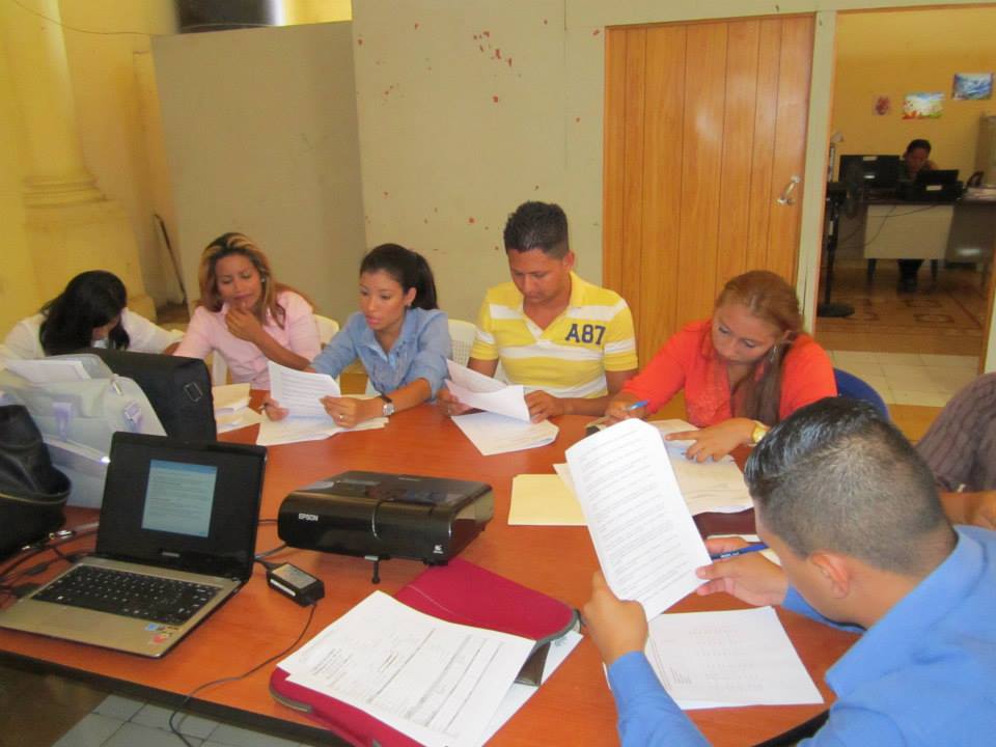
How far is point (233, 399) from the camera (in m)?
2.31
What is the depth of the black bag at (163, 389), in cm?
177.6
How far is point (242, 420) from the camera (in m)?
2.20
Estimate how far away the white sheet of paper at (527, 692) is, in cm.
106.6
